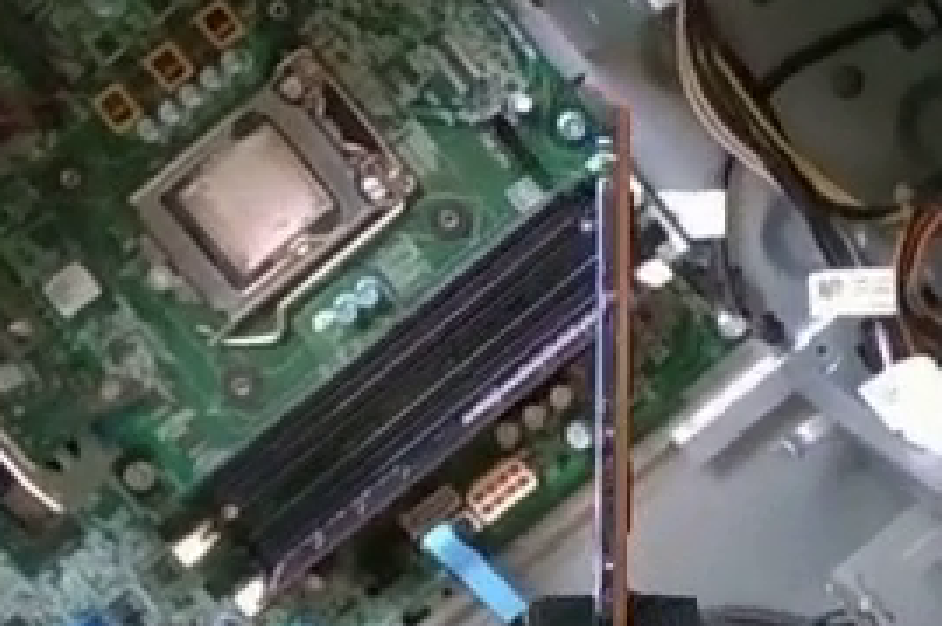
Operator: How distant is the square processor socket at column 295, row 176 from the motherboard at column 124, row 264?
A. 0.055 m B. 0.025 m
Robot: A. 0.055 m
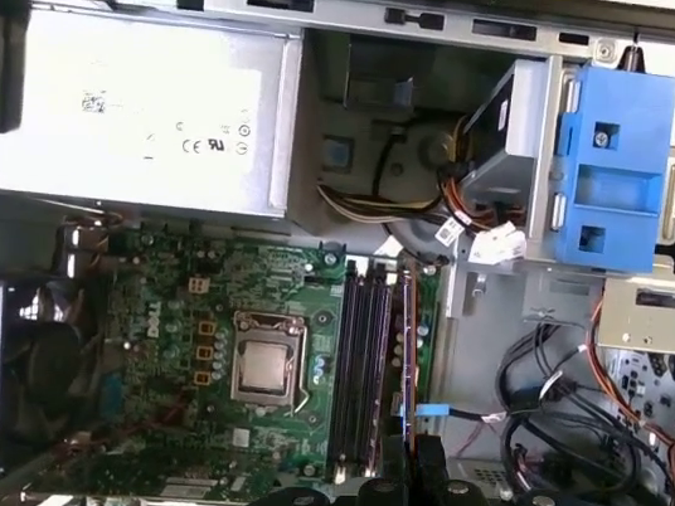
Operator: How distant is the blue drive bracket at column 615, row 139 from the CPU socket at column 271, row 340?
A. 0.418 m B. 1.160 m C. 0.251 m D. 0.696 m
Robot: C. 0.251 m
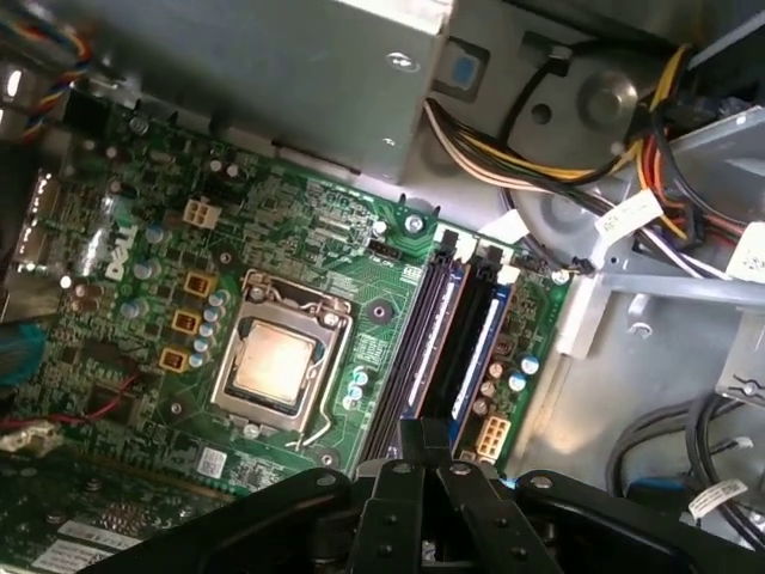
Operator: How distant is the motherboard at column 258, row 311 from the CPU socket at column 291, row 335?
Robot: 0.018 m
